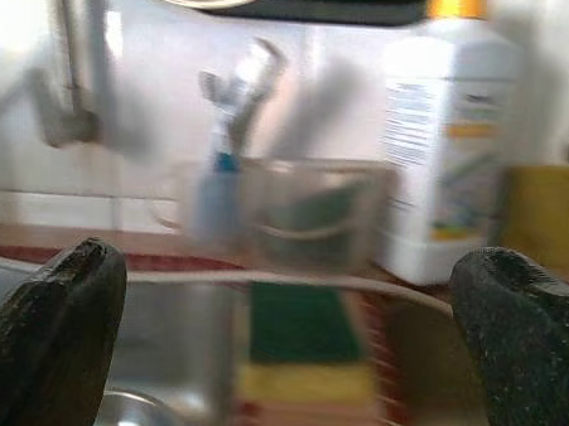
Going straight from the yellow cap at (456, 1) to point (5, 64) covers 16.0 inches.
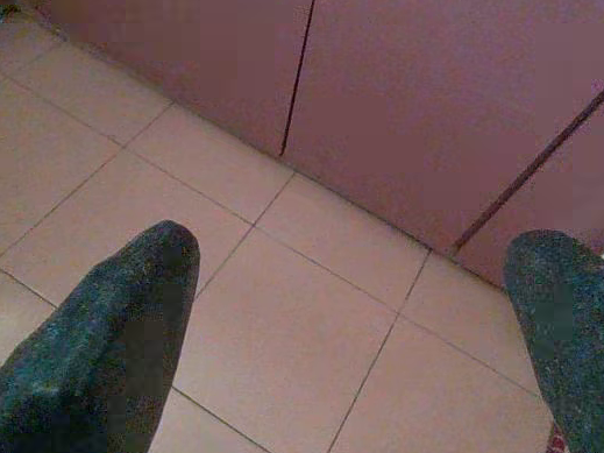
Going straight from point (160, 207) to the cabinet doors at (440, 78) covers 20.3 inches.
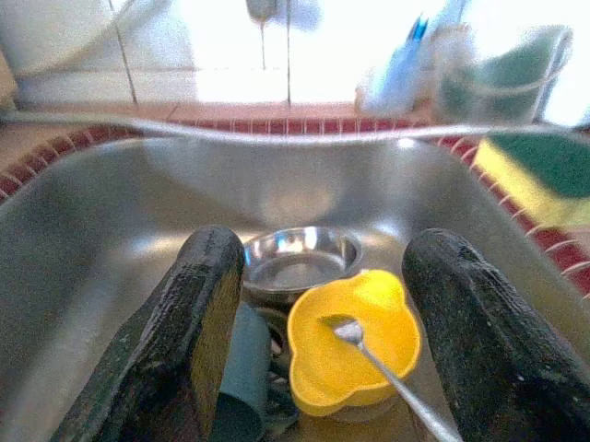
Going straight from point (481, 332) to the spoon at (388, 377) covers 8.5 inches.
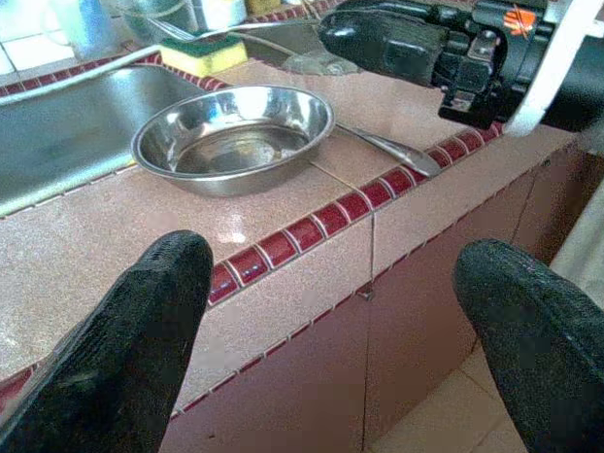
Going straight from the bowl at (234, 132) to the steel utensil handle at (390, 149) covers 5.3 inches.
